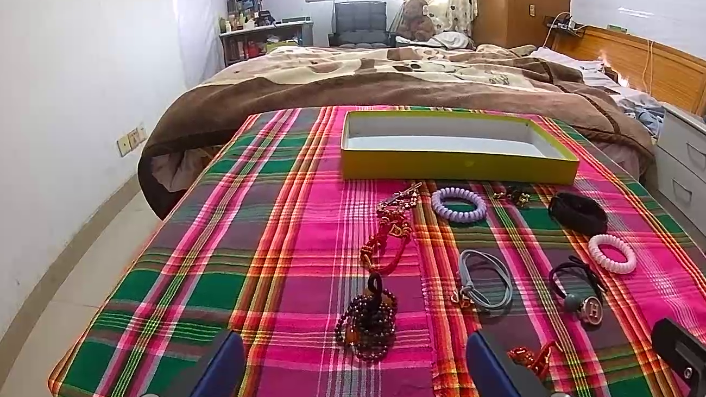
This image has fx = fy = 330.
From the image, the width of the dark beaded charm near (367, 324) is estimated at 3.2 centimeters.
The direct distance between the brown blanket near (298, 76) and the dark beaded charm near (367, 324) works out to 98.3 centimeters.
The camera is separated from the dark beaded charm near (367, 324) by 19.0 centimeters.
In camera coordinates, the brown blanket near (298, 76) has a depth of 96.3 centimeters.
